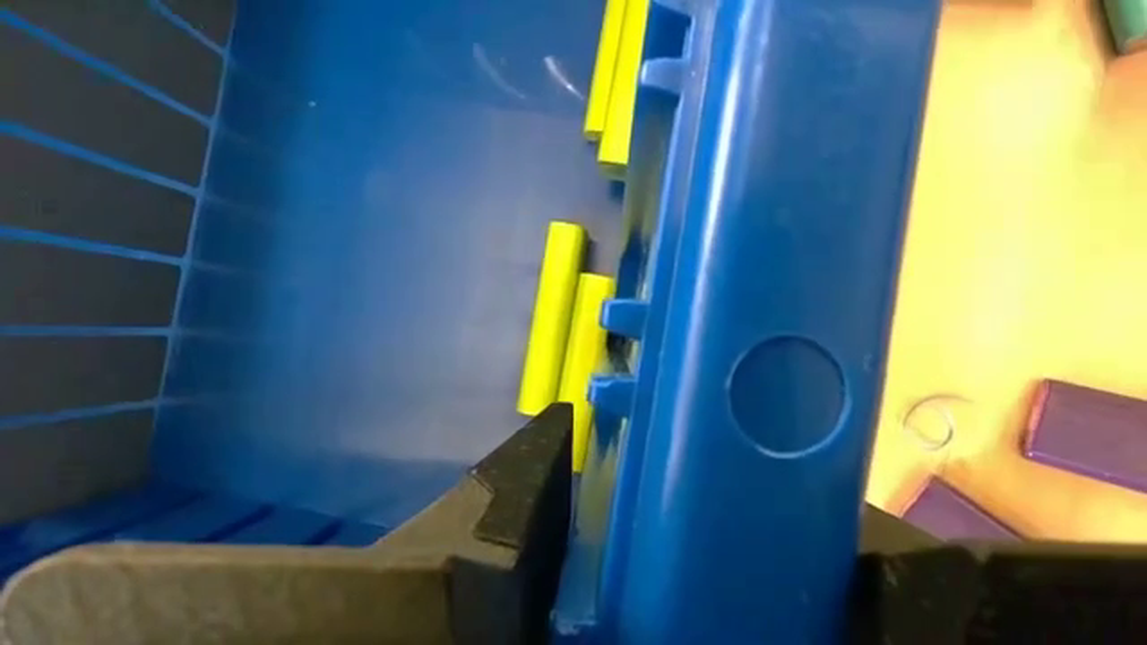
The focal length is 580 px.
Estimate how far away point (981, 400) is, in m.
0.181
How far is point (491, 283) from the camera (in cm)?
19.4
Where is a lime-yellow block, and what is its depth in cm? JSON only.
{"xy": [567, 233], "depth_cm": 17.8}
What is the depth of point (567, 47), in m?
0.195
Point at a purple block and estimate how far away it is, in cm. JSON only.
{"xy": [1085, 438], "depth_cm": 16.3}
